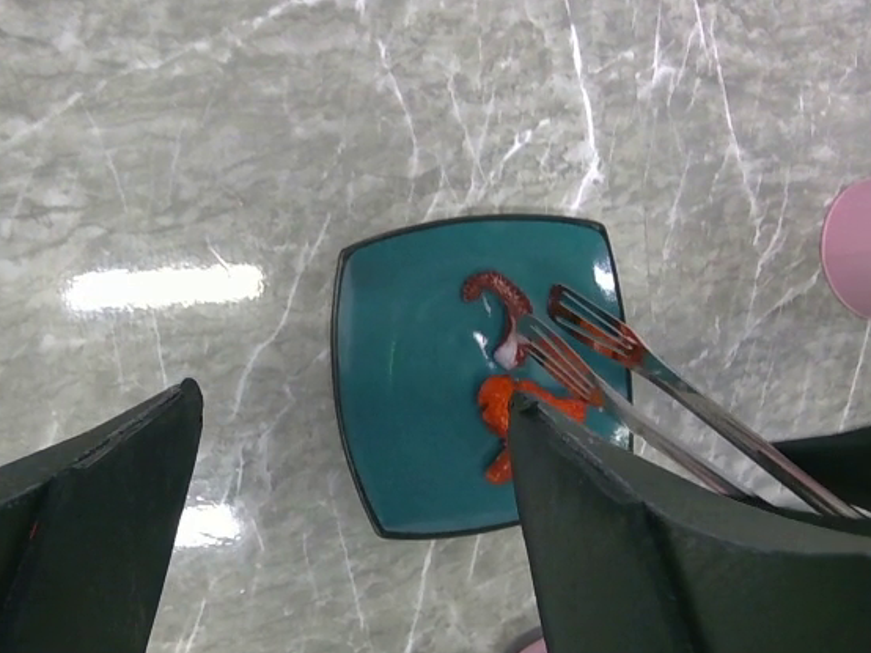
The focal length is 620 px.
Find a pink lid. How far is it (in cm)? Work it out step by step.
Location: (852, 228)
Edge pixels: (851, 186), (851, 310)
Span in pixels = 310 - 186 = 124 px
Actual span ≈ 9.0 cm
Depth = focal length · actual span / span in pixels = 620 · 9.0 / 124 = 45.0 cm
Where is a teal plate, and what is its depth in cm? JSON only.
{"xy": [412, 348], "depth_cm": 36.0}
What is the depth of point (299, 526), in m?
0.36
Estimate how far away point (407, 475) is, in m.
0.36
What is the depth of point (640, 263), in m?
0.41
